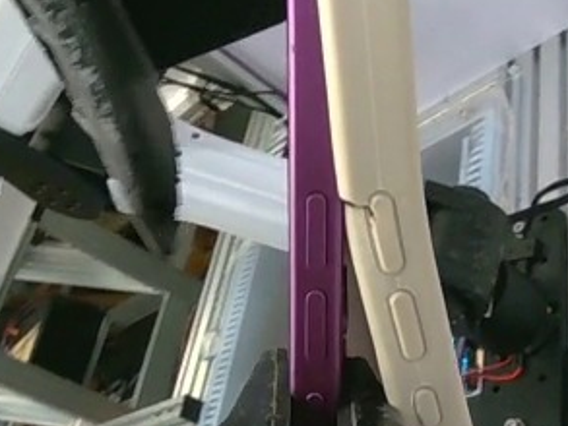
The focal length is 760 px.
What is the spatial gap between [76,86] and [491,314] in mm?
427

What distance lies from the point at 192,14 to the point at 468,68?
0.65 metres

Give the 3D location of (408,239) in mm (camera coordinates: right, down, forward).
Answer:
(16, 4, 99)

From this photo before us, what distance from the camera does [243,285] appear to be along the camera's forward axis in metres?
0.98

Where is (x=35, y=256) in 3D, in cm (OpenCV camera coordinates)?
(-81.5, 14.7, 253.6)

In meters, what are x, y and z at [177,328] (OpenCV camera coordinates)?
(-0.355, 0.388, 2.542)

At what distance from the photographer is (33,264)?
8.396ft

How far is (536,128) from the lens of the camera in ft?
2.23

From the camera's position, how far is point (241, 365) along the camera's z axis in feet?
2.88

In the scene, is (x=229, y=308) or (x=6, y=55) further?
(x=229, y=308)

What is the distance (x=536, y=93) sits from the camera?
0.71m

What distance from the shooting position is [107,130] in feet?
0.42

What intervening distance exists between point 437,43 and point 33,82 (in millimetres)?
458

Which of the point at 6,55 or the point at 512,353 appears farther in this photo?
the point at 512,353

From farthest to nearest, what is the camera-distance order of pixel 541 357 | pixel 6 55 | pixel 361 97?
pixel 541 357
pixel 6 55
pixel 361 97

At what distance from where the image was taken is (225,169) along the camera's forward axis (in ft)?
1.64

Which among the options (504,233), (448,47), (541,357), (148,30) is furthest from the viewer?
(448,47)

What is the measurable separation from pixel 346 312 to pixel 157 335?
2.45m

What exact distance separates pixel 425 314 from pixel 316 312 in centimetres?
1.7

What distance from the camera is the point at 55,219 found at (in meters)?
2.42

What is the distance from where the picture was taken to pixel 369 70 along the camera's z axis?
0.10 m

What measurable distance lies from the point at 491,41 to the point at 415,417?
2.330 feet

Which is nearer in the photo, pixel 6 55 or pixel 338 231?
pixel 338 231
